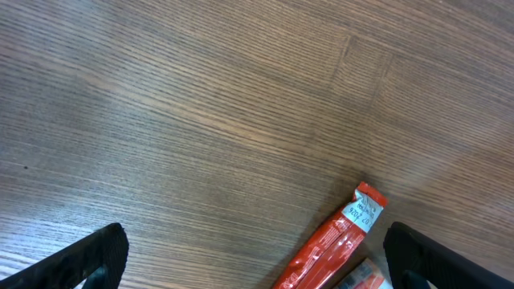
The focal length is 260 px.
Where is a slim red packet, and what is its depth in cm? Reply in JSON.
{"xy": [324, 254], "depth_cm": 19.7}
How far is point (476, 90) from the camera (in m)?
0.21
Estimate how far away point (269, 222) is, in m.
0.20
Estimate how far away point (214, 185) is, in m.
0.19
